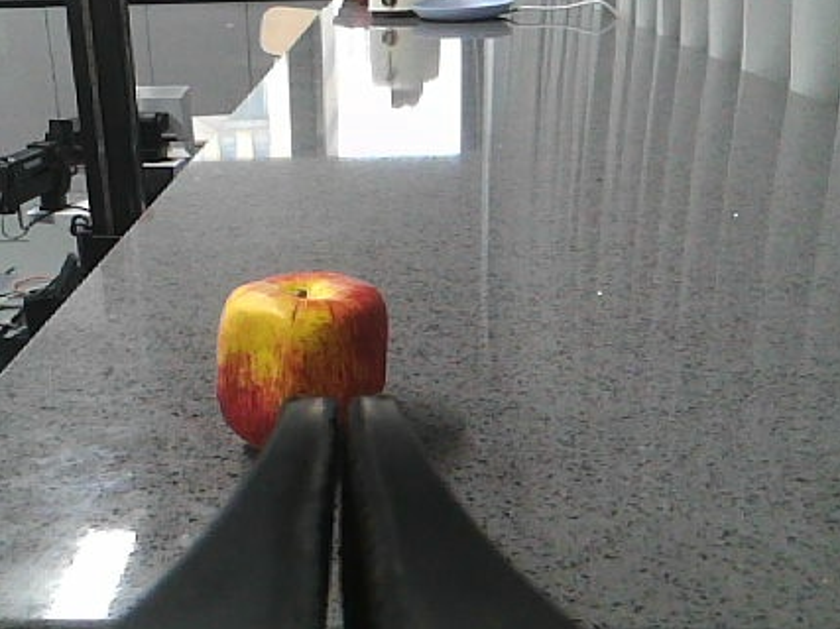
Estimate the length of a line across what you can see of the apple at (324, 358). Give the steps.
True size ≈ 6.6 cm
Edges: (217, 358), (386, 358)
Size in the image = 386 − 217 = 169 px
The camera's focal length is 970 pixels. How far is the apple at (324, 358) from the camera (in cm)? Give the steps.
Distance from the camera = focal length × true size ÷ size in the image = 970 × 6.6 ÷ 169 = 37.9 cm
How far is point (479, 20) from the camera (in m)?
2.154
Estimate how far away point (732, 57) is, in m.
1.402
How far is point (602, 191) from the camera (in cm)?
76.0
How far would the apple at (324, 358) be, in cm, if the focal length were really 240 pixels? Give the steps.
Distance from the camera = focal length × true size ÷ size in the image = 240 × 6.6 ÷ 169 = 9.4 cm
